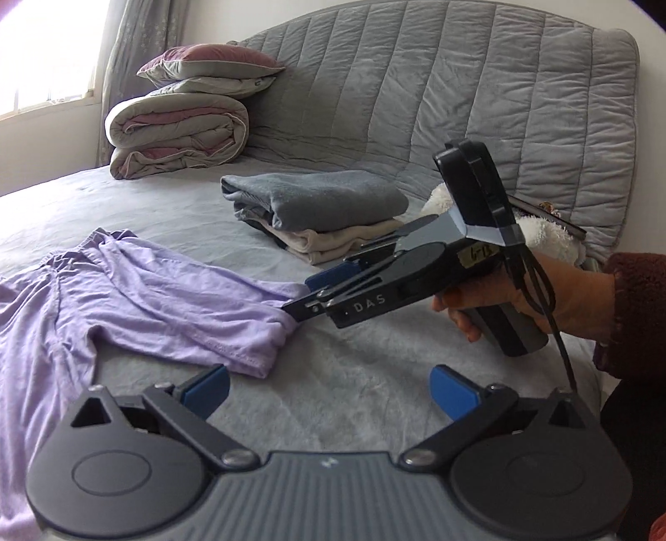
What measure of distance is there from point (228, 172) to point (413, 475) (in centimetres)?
91.9

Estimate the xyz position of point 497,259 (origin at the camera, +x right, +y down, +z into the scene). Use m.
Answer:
(0.111, -0.022, 0.183)

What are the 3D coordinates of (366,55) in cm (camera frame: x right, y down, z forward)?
(11.4, -71.9, 73.9)

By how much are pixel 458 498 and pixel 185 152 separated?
3.595ft

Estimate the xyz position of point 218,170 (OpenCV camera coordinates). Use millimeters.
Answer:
(-333, -367, 846)

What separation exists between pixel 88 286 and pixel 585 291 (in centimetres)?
46.1

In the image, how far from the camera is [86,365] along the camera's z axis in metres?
0.168

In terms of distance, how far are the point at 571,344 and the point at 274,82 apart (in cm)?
123.4

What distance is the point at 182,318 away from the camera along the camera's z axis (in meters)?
0.229

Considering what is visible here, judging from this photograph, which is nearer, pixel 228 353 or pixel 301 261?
pixel 228 353

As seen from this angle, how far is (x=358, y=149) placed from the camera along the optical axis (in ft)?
2.636

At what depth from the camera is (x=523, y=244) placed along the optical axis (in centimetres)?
14.2

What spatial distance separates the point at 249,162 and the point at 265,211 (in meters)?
0.679

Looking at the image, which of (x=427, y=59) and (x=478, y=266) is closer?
(x=478, y=266)

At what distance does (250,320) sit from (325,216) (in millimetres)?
188

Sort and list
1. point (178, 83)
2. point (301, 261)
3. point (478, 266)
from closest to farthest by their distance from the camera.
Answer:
point (478, 266) → point (301, 261) → point (178, 83)

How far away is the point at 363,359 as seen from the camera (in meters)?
0.230

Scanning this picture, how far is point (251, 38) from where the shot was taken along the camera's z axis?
1.082 m

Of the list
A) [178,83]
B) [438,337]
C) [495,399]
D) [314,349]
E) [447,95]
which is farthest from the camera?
[178,83]

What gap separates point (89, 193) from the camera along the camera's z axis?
0.629m

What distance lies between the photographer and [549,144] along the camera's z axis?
0.472m

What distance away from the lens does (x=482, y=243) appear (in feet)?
0.566

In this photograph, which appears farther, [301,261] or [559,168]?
[559,168]
